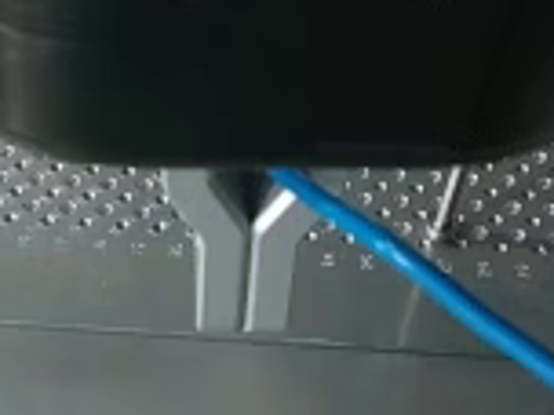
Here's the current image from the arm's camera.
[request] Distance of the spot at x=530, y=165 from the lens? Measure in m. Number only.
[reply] 0.641
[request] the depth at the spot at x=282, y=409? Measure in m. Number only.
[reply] 0.515
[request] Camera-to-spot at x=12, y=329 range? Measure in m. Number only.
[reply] 0.530
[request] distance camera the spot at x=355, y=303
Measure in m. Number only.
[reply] 0.562
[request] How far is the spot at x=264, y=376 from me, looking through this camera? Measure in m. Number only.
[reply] 0.527
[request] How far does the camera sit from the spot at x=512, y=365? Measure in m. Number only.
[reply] 0.546
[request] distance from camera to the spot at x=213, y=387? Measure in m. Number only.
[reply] 0.519
